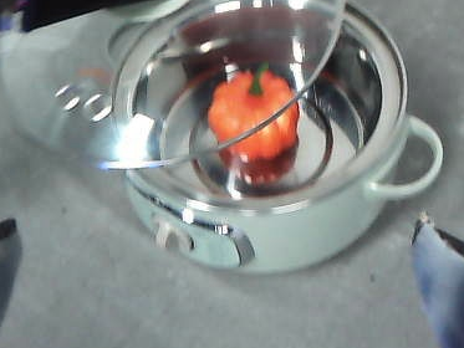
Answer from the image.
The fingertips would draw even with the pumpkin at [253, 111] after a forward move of 13.2 inches.
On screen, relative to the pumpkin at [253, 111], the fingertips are lower.
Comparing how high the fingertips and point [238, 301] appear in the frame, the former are higher.
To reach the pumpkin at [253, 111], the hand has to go right.
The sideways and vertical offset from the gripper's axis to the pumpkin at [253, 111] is 1.2 inches right and 3.5 inches down.
